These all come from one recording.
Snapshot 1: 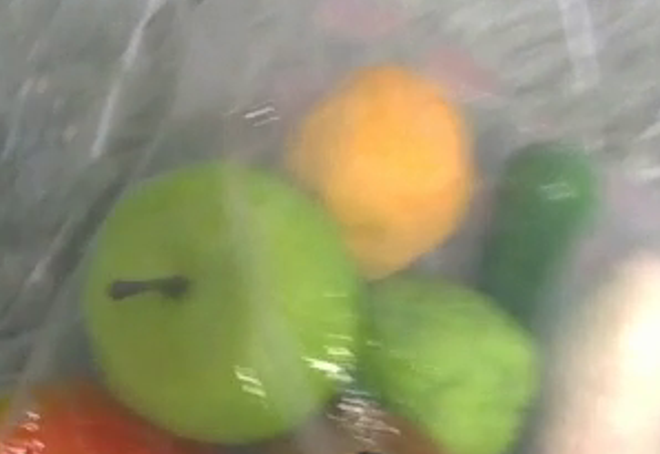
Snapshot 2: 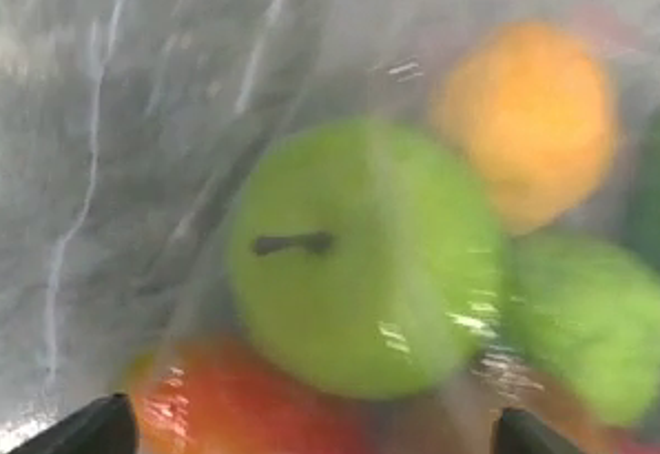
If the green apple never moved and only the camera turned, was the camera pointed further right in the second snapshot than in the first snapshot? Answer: no
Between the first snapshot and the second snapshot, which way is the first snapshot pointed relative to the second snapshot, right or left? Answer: right
